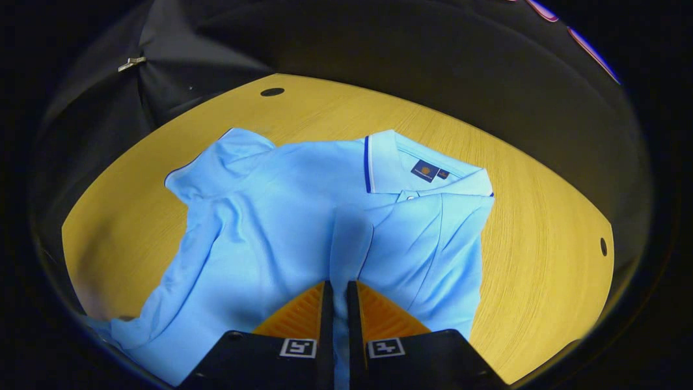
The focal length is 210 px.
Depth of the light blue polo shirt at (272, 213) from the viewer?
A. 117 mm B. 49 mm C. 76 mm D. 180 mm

D

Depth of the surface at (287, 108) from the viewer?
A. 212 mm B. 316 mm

B

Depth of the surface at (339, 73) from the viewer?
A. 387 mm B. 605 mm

A

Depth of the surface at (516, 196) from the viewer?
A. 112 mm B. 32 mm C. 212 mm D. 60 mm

C

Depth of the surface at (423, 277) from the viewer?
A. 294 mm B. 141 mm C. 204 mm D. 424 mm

B

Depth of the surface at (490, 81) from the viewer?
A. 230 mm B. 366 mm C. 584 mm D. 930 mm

A

